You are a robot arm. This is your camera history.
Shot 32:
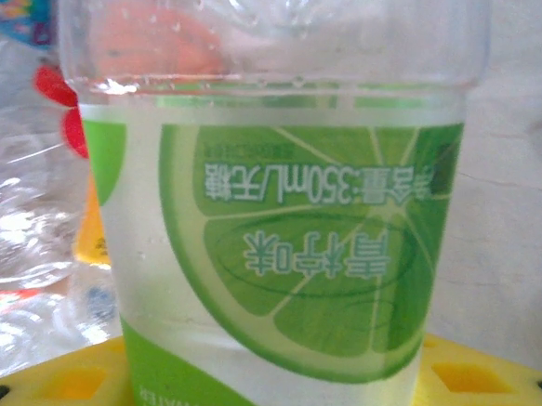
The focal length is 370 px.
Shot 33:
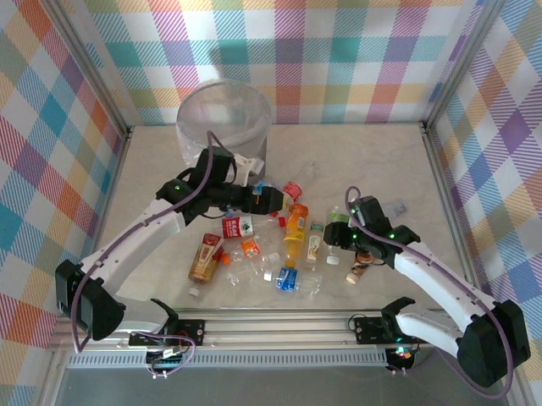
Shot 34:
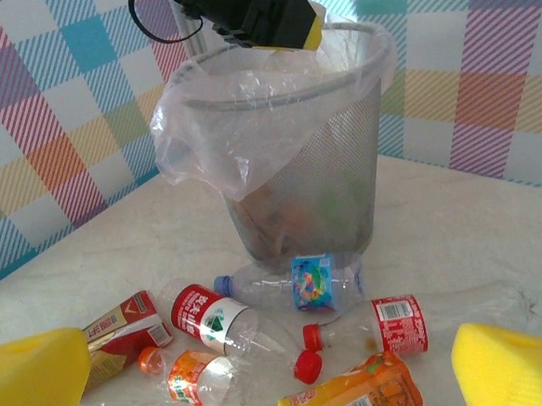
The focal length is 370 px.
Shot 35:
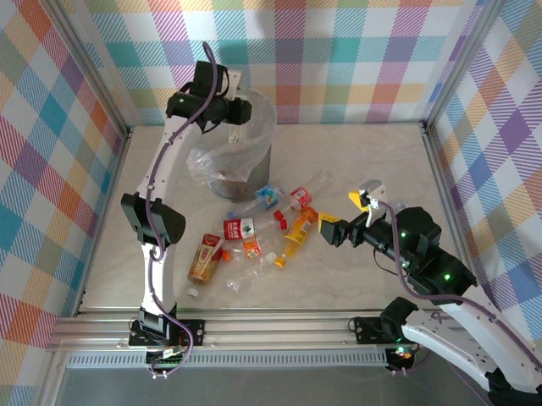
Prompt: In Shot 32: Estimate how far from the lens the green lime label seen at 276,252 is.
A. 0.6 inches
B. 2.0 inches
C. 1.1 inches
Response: B.

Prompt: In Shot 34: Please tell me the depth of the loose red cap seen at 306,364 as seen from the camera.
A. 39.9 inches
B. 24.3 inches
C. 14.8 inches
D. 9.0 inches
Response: C.

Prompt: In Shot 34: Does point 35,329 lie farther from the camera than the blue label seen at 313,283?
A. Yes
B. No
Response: A.

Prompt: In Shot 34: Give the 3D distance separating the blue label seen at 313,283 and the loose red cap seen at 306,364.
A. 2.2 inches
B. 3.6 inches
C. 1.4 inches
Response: B.

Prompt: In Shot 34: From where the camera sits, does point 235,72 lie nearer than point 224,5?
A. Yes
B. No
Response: B.

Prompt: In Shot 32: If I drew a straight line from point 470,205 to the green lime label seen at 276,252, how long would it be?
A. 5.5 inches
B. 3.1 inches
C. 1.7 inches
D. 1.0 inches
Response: A.

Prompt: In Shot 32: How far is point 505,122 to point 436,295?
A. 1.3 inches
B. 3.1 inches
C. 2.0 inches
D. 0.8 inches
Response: B.

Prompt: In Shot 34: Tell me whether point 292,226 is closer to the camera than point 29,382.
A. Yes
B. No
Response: B.

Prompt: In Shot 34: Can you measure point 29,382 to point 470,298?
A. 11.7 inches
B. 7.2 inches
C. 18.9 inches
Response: C.

